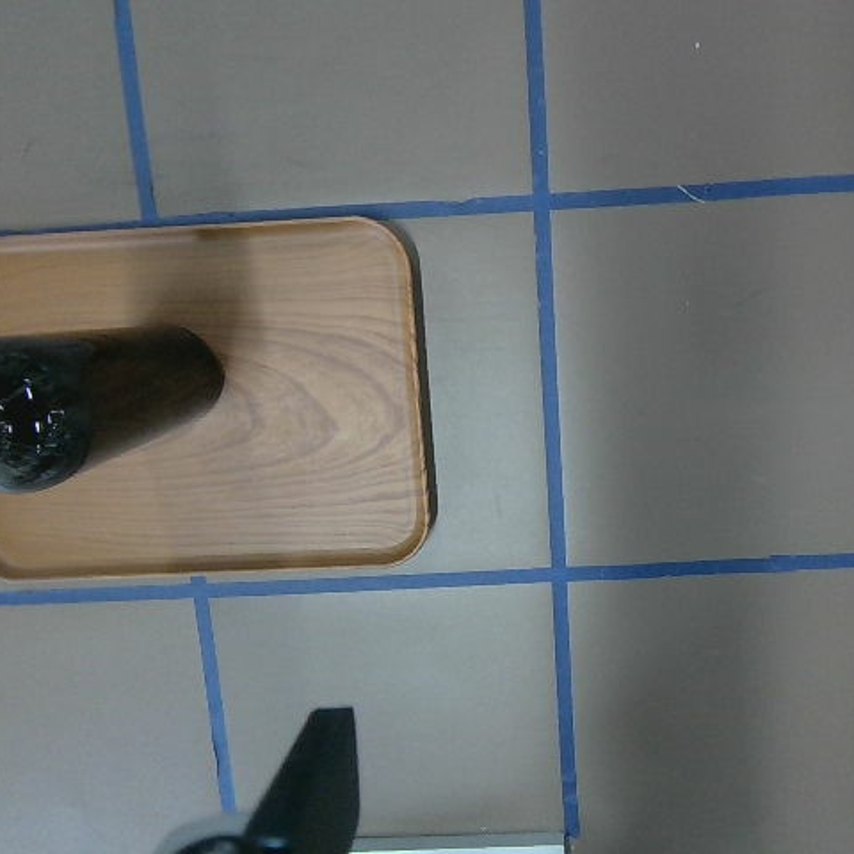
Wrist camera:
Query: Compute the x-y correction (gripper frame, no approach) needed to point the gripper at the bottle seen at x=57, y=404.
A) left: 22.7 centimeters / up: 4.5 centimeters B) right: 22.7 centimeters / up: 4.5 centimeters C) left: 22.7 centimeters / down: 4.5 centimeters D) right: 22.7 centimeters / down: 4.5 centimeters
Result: A
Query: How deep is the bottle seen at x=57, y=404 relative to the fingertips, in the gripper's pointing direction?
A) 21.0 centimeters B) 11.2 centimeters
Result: A
